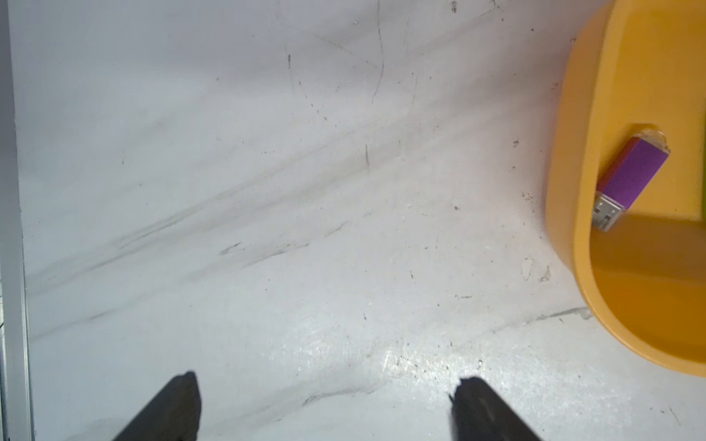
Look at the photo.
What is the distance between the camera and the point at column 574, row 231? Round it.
It's roughly 15 cm from the lens.
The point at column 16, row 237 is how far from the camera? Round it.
It's roughly 28 cm from the lens.
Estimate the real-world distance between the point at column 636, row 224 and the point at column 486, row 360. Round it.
That's roughly 11 cm.
